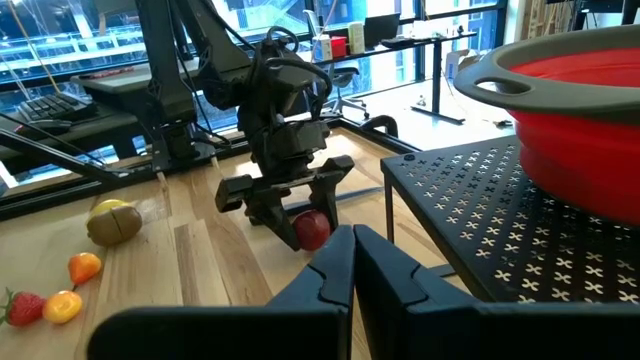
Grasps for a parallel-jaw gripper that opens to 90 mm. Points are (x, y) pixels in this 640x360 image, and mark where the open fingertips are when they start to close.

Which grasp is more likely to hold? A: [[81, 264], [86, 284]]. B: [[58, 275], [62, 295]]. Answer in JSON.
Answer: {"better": "A", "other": "misses"}

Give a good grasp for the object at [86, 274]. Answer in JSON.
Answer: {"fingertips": [[61, 274], [114, 266]]}

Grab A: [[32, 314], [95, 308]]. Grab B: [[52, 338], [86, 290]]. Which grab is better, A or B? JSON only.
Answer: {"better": "B", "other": "blocked"}

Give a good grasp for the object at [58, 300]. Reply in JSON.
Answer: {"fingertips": [[35, 331], [93, 296]]}

